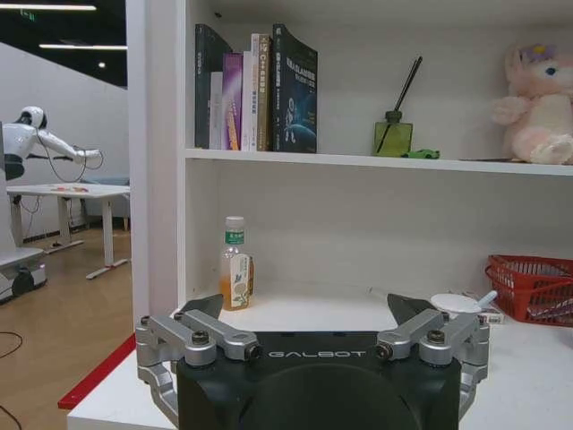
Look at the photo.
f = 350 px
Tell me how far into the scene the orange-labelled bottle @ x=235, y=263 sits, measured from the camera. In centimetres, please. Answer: Approx. 75.0 cm
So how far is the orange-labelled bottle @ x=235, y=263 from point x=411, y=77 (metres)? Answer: Approx. 0.607 m
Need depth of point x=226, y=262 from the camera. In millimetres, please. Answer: Approx. 757 mm
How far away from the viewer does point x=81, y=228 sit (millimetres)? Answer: Approx. 5057 mm
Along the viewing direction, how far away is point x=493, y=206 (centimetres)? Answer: Approx. 89.4 cm
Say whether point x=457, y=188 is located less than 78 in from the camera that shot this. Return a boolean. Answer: True
